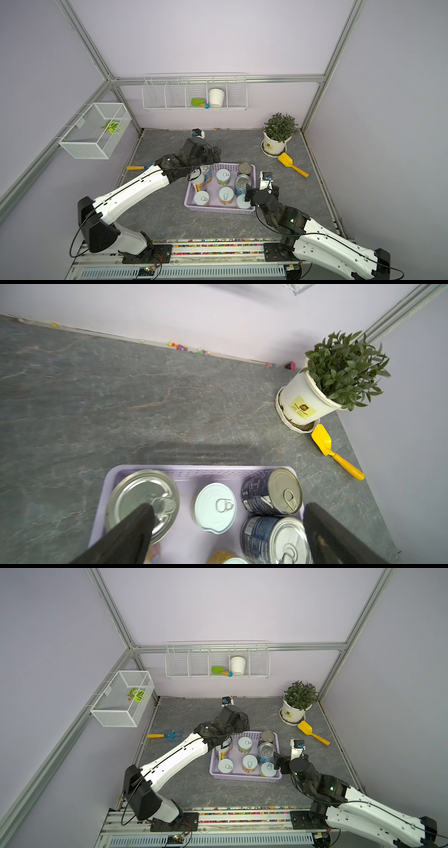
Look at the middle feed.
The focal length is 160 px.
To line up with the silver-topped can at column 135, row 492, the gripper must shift left.
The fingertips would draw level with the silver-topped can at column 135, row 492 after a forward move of 3.3 inches.
